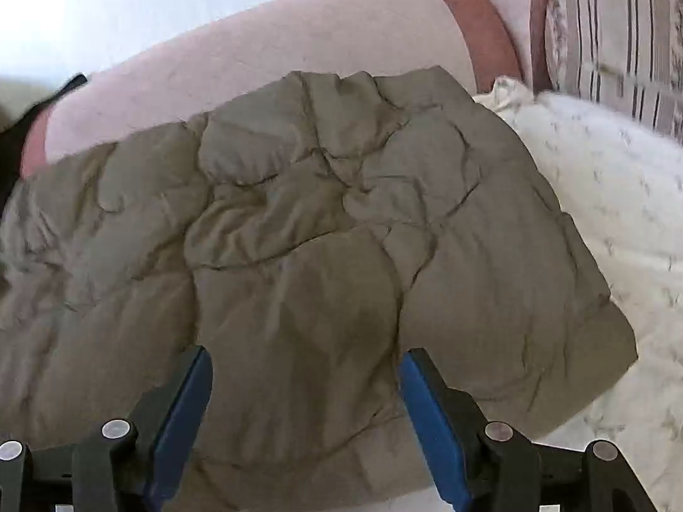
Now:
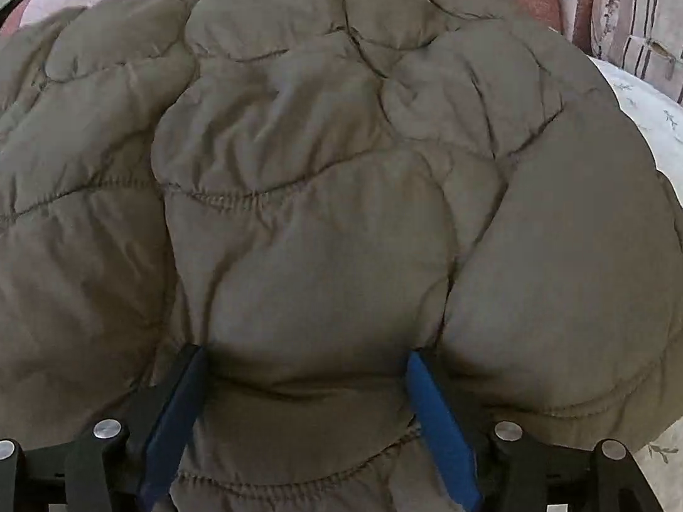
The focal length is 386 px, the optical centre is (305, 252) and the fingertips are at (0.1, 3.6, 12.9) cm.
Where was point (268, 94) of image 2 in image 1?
[263, 206]
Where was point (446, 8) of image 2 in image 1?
[397, 104]
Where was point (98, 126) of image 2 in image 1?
[145, 240]
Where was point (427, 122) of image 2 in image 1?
[374, 208]
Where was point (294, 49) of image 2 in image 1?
[282, 174]
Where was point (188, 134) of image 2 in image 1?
[208, 235]
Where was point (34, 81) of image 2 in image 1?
[91, 211]
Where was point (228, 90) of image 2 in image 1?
[236, 209]
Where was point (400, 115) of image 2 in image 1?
[354, 207]
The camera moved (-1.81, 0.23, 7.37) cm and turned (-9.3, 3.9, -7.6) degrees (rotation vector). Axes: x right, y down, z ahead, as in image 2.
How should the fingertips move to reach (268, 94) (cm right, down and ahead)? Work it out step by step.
Same point in image 1: (263, 206)
Lens distortion: too large to triangulate
Depth by eye ≈ 15.1 cm
Right of the camera ≈ -1.6 cm
Down from the camera ≈ -6.6 cm
From the fingertips = (right, down, depth) - fingertips = (-1.6, -6.6, 15.1) - (0.1, 3.6, 12.9) = (-1.7, -10.2, 2.2) cm
Between the fingers? no
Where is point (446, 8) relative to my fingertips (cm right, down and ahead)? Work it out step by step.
Same point in image 1: (397, 104)
Lens distortion: too large to triangulate
Depth by eye ≈ 19.7 cm
Right of the camera ≈ 8.9 cm
Down from the camera ≈ -15.4 cm
From the fingertips = (right, down, depth) - fingertips = (8.9, -15.4, 19.7) - (0.1, 3.6, 12.9) = (8.8, -19.0, 6.8) cm
Between the fingers? no
